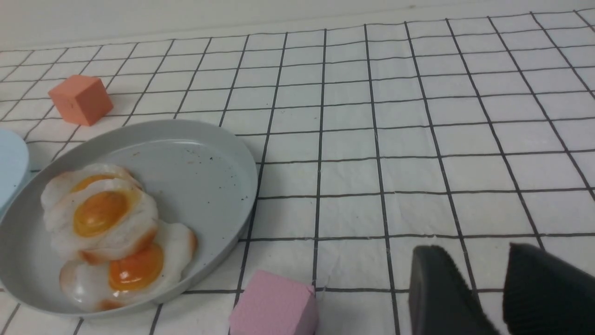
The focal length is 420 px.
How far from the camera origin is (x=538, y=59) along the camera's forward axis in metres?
0.423

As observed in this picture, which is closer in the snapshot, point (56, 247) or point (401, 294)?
point (401, 294)

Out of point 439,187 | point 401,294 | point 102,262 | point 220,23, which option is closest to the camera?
point 401,294

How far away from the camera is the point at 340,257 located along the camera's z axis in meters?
0.278

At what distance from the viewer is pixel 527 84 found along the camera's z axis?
0.393 meters

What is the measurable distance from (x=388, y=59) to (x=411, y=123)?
0.111 meters

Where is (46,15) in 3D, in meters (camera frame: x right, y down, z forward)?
(-0.333, -0.204, 0.541)

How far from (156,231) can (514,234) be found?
244mm

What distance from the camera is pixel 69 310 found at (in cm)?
26.2

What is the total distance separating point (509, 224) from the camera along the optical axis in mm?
285

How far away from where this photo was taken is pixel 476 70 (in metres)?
0.419

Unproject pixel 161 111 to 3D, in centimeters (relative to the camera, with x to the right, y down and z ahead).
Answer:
(-14.6, -6.3, 42.4)

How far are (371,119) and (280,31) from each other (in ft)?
0.701

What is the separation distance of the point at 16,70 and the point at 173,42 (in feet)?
0.638

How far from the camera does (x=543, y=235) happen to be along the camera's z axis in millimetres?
276

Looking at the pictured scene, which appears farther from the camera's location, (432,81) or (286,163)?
(432,81)

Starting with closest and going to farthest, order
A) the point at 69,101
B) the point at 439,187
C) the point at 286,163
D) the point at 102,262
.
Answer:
the point at 102,262 → the point at 439,187 → the point at 286,163 → the point at 69,101

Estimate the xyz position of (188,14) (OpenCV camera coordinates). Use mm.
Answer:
(-150, -205, 540)

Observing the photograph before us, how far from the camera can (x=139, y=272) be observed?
0.892 ft

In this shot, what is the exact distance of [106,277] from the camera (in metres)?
0.277

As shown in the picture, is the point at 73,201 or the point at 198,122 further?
the point at 198,122

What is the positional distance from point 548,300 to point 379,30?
1.477 feet

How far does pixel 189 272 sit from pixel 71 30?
441 millimetres
